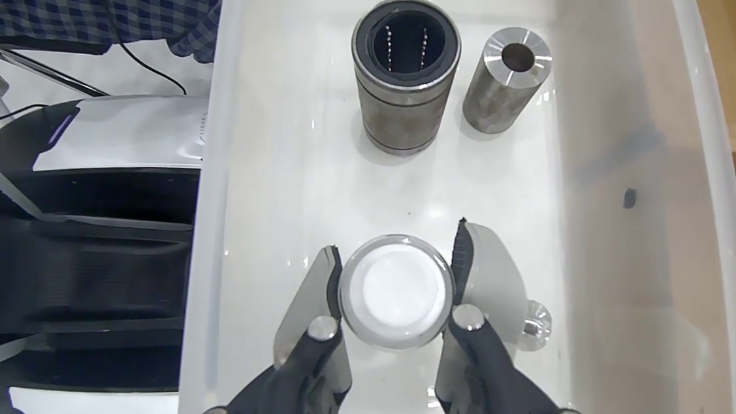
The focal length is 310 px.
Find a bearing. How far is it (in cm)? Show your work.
Pixel: (405, 93)
Edges: (355, 76), (454, 76)
Size in pixels = 454 − 355 = 99 px
Actual size ≈ 4.6 cm
Depth = focal length × actual size / size in pixels = 310 × 4.6 / 99 = 14.4 cm
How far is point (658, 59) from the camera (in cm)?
13.1
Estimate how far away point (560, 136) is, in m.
0.212
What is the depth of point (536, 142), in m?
0.214
